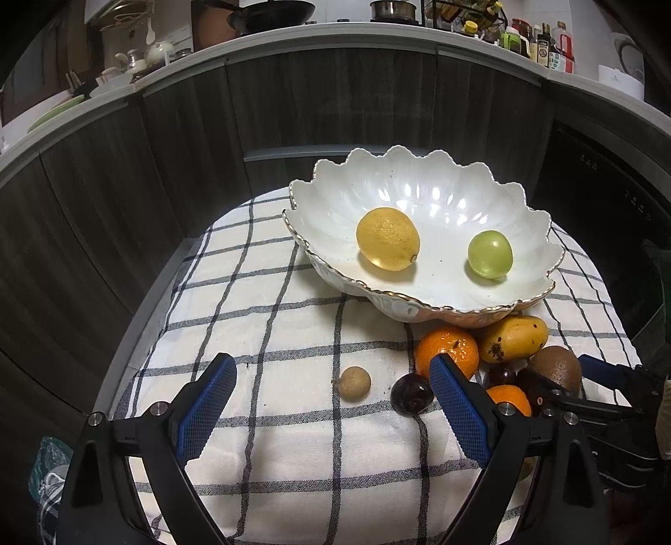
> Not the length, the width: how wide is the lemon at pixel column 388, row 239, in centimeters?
That'd be about 6 centimeters.
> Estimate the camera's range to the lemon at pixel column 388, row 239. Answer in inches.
Somewhere near 8 inches.
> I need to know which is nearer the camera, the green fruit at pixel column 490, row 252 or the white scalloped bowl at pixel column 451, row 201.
Looks like the green fruit.
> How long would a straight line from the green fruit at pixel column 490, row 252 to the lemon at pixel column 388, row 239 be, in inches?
Around 4 inches, point to point.
